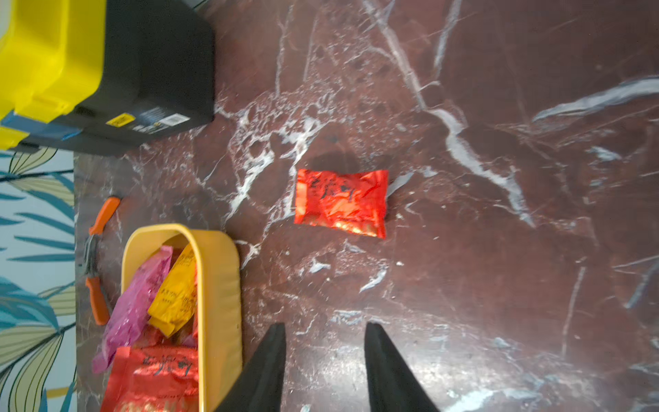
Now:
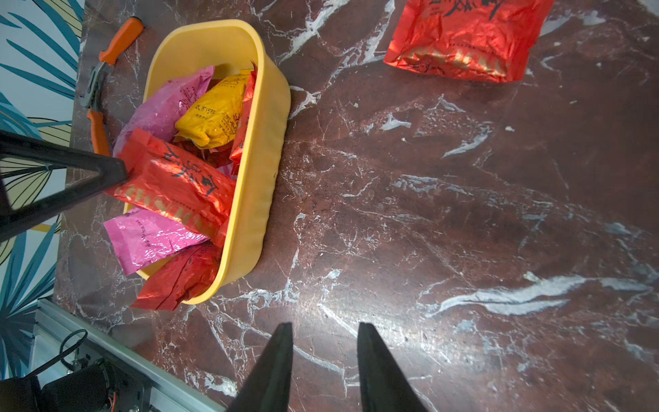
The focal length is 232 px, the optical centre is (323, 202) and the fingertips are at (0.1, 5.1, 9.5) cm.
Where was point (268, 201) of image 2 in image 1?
[238, 351]
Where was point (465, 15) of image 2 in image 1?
[333, 198]
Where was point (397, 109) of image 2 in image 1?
[317, 254]
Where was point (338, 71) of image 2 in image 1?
[268, 225]
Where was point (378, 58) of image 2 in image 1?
[294, 213]
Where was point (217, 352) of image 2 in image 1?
out of view
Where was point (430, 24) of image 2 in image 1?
[315, 203]
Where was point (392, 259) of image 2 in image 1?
[345, 390]
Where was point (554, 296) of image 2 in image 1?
[475, 410]
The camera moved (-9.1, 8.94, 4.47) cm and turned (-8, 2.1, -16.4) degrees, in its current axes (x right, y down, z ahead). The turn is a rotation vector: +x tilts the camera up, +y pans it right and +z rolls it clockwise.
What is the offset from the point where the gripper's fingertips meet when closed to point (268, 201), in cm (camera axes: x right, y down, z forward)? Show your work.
In image 1: (238, 351)
Lens distortion: small, but non-square pixels can throw off triangulation
Depth ≈ 24.5 cm
Right of the camera = (x − centre x) × depth ÷ focal length = (268 − 323) × 24.5 ÷ 232 = -5.8 cm
Down from the camera = (y − centre y) × depth ÷ focal length = (201 − 202) × 24.5 ÷ 232 = -0.1 cm
From the fingertips = (right, down, depth) − fingertips = (-5.8, -0.1, 24.5) − (0.1, 5.1, 9.5) = (-5.9, -5.2, 15.0) cm
If I closed now, would that point be between the fingertips? no
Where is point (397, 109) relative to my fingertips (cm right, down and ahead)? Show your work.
In image 1: (317, 254)
Lens distortion: small, but non-square pixels can throw off triangulation
Depth ≈ 20.8 cm
Right of the camera ≈ 6.6 cm
Down from the camera ≈ -7.8 cm
From the fingertips = (right, down, depth) − fingertips = (6.6, -7.8, 20.8) − (0.1, 5.1, 9.5) = (6.5, -12.9, 11.3) cm
If I closed now, would that point be between the fingertips? no
